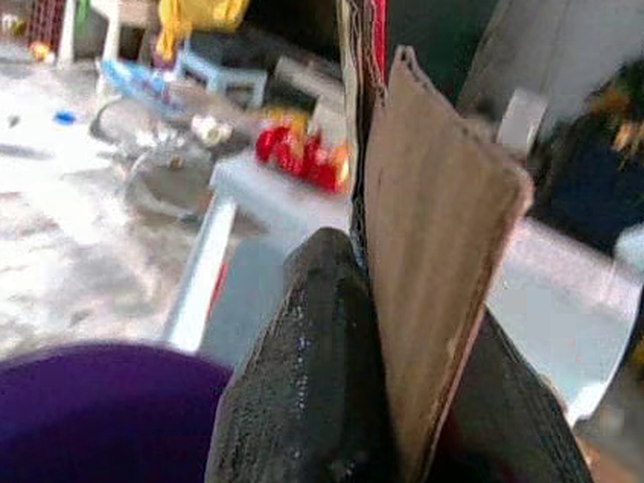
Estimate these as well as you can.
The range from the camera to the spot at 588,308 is 40 inches.
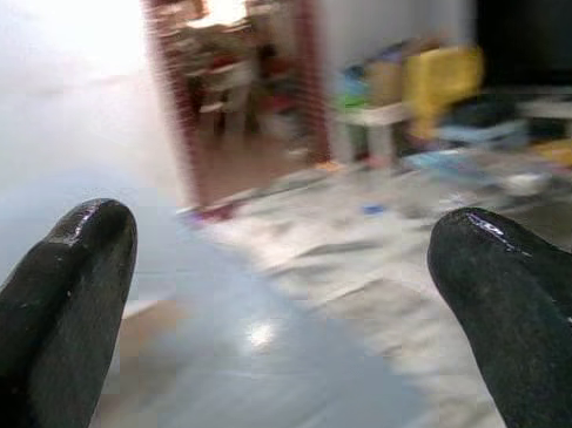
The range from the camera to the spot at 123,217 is 4 inches.
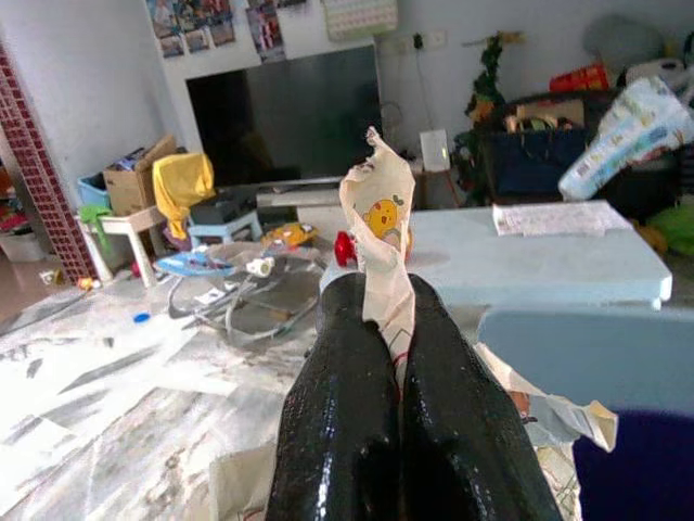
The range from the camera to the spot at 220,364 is 61 inches.
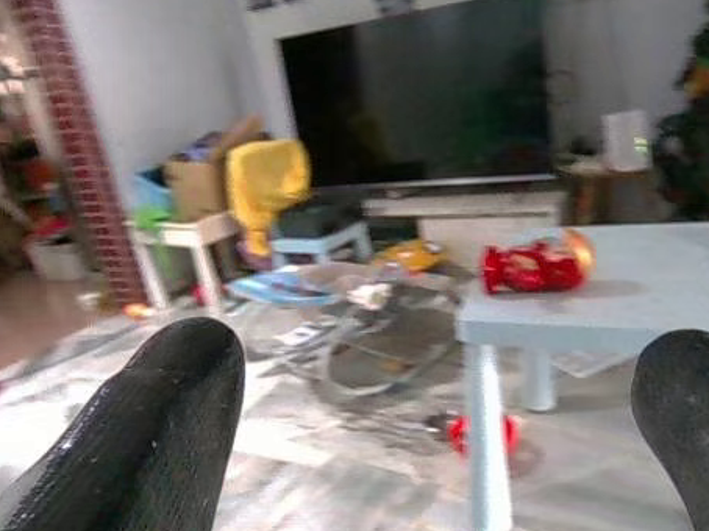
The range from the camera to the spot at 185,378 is 3 inches.
